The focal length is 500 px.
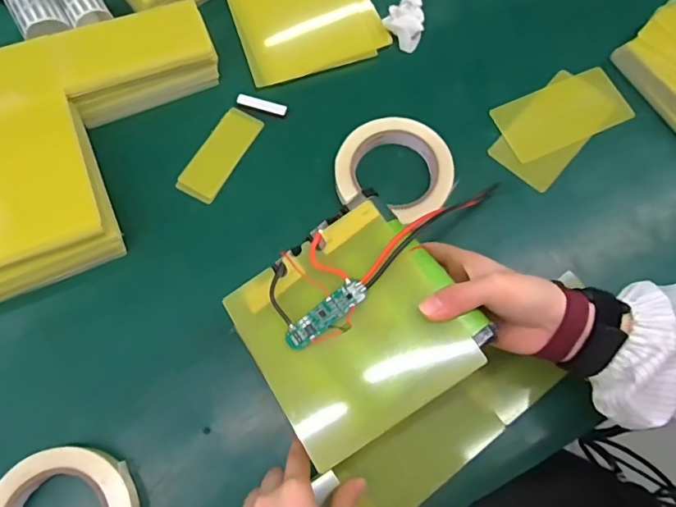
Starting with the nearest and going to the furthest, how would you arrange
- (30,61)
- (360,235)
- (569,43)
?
(360,235), (30,61), (569,43)

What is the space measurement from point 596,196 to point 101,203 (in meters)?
0.46

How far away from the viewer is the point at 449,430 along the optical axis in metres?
0.43

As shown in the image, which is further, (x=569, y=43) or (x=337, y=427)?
(x=569, y=43)

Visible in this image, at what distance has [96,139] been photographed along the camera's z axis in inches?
19.88

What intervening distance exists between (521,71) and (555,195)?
15.6 cm

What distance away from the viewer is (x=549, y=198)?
1.615 ft

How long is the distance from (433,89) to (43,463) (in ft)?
1.62

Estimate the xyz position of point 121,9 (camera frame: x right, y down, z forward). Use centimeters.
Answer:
(-24.5, -27.6, 56.8)

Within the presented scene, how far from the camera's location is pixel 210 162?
1.639 ft

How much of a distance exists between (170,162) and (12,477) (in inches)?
11.77

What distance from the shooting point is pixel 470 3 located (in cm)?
55.8

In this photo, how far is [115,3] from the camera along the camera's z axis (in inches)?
22.32

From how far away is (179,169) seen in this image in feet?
1.64

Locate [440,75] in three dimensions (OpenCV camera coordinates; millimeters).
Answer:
(111, -191, 541)

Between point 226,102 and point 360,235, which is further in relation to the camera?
point 226,102

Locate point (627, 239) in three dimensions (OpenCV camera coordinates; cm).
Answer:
(27.3, -1.4, 47.5)

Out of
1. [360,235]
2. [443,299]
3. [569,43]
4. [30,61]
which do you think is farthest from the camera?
[569,43]

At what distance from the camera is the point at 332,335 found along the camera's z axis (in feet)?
1.16

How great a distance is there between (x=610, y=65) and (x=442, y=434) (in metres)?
0.42

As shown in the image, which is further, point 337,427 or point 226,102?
point 226,102

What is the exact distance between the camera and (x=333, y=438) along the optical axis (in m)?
0.34

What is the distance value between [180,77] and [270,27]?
0.368ft
